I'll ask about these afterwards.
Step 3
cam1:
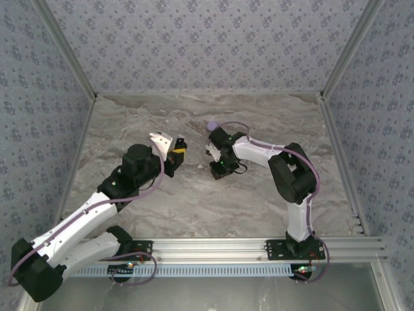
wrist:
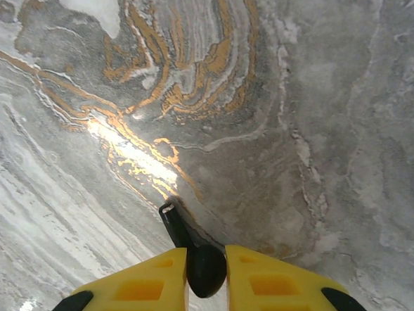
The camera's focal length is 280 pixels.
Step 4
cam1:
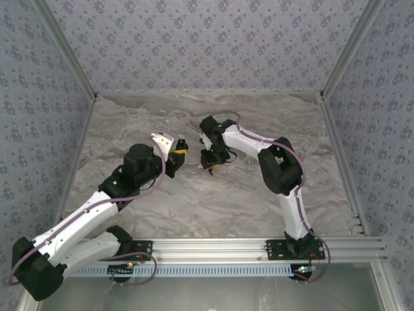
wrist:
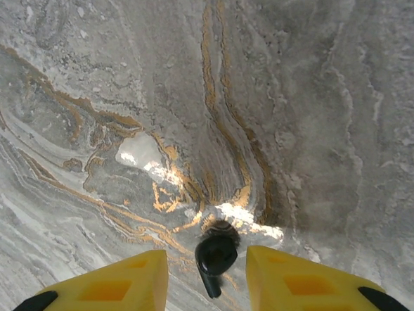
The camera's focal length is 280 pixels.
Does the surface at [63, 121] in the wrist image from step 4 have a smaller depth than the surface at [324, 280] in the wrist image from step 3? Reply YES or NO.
NO
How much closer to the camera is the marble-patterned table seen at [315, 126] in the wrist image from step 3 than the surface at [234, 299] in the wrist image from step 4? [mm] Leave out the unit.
44
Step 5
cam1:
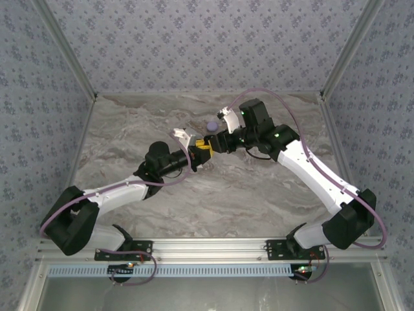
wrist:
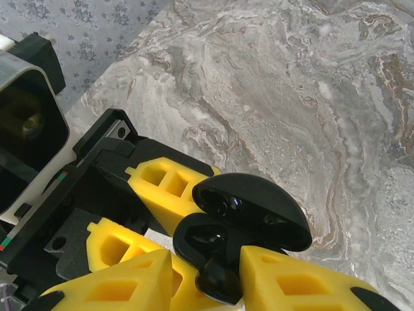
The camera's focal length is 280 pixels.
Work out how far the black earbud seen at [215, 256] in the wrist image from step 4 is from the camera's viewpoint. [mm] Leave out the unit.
106
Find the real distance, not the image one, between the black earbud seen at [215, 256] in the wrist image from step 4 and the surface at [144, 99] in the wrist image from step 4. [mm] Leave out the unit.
65
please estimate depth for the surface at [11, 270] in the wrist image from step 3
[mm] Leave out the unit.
129
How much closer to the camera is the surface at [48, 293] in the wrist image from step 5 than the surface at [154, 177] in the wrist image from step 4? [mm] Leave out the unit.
46
